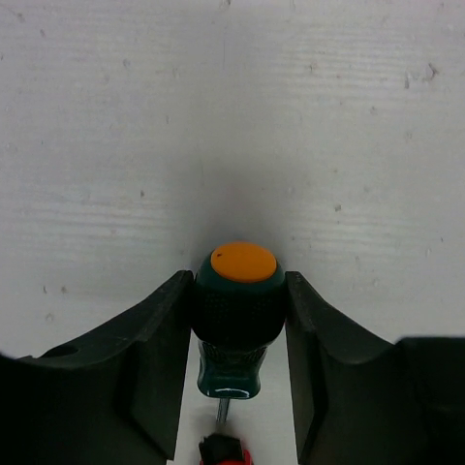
**How big is the screwdriver along its longest side?
A: 4 cm B: 6 cm C: 8 cm**
B

**i need the depth for the screwdriver
A: 12 cm B: 19 cm**
A

**the screwdriver how wide
Round it.**
3 cm.

